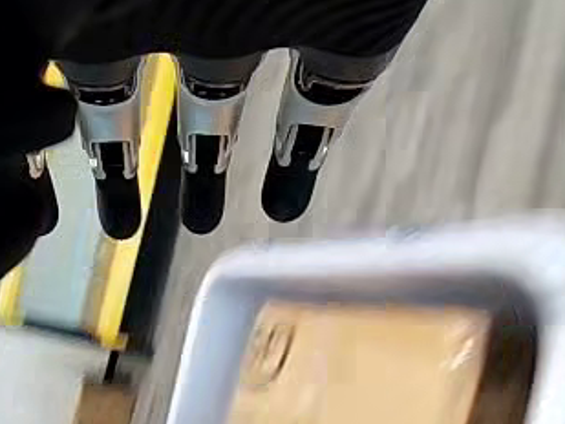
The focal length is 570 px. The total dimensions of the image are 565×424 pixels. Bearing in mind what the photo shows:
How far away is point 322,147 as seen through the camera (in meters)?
0.159

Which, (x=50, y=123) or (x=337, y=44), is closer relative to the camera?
(x=50, y=123)

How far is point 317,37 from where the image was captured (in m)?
0.094

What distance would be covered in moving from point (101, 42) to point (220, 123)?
71 mm

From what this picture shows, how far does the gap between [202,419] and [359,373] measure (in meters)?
0.157

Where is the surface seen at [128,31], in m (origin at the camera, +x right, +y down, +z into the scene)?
(-0.022, -0.025, 0.084)

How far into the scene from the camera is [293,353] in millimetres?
309

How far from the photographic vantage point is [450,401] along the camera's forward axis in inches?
8.92

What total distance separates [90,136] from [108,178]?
18 millimetres

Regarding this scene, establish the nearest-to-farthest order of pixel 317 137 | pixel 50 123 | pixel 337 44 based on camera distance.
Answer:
1. pixel 50 123
2. pixel 337 44
3. pixel 317 137

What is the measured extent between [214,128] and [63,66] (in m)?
0.045

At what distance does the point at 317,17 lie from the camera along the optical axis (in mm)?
90

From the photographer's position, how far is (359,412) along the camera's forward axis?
0.852ft

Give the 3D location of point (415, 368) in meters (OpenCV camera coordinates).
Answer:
(0.055, 0.065, 0.244)

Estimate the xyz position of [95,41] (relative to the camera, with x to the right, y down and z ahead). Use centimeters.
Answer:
(-2.7, -2.4, 8.6)

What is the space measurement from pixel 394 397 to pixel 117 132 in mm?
166

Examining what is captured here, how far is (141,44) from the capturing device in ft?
0.287

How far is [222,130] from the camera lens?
0.161 m

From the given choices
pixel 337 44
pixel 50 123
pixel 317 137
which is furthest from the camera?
pixel 317 137

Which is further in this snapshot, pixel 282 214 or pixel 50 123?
pixel 282 214

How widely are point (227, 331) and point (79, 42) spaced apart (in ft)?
1.018

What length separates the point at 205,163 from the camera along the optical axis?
17.0 centimetres
